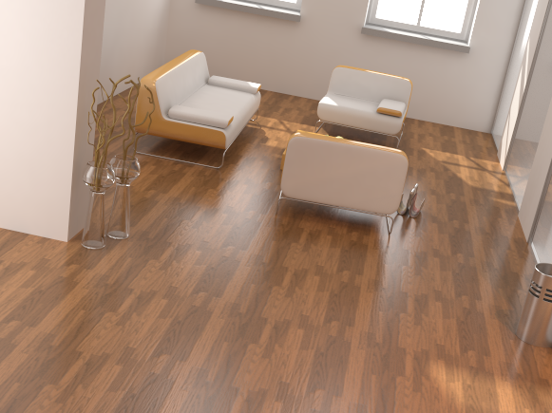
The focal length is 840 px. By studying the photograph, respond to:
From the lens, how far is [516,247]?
6.68 meters

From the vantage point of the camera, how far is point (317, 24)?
1059 cm

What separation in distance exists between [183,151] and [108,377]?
3983 mm

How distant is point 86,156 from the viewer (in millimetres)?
5431

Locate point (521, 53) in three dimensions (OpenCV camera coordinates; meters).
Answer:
(2.76, -1.72, 9.60)

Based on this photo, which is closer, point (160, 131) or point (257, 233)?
point (257, 233)

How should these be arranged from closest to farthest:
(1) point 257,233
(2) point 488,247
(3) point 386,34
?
(1) point 257,233
(2) point 488,247
(3) point 386,34

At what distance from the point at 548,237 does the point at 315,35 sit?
17.2 feet

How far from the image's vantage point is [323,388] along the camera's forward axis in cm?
417

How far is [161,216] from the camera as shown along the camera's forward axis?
19.9 ft

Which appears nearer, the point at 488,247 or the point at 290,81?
the point at 488,247

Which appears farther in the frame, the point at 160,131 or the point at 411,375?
the point at 160,131

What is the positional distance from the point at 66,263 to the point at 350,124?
4594mm

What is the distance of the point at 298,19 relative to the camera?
1053 cm

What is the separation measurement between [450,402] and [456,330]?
0.86 meters

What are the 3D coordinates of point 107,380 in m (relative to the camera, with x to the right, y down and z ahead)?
(-0.79, 0.82, 3.93)

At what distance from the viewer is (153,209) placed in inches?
243

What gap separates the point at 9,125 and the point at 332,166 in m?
2.33

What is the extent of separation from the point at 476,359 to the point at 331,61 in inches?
258

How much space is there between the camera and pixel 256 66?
1088 cm

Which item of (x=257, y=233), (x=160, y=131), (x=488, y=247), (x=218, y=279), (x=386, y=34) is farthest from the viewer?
(x=386, y=34)

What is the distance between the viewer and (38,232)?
17.7ft

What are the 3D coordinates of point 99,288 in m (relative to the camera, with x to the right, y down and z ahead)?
(-1.02, 0.47, 4.83)
